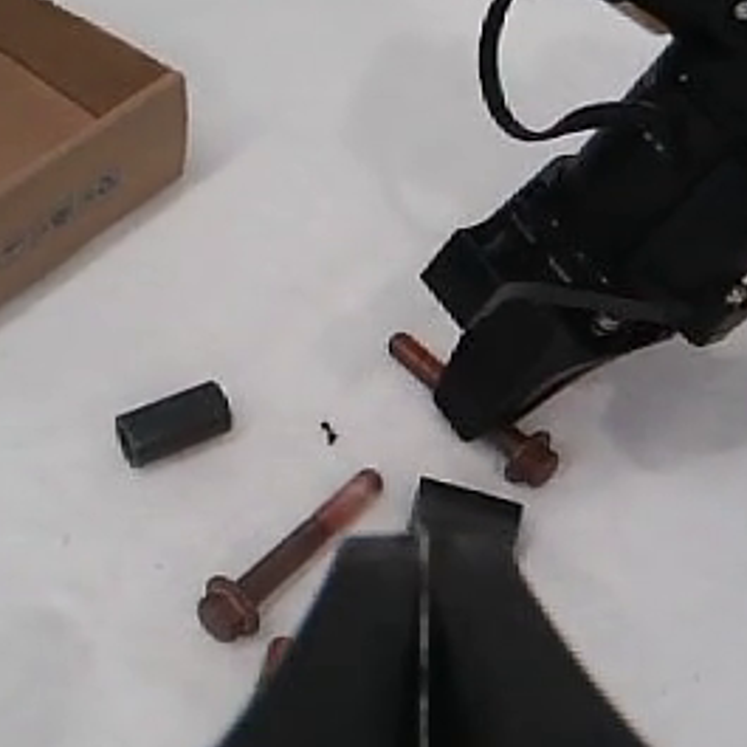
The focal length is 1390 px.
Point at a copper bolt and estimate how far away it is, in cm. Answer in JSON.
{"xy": [232, 601], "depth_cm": 39.4}
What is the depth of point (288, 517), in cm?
43.2
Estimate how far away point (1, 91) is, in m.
0.533
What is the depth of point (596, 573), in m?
0.433
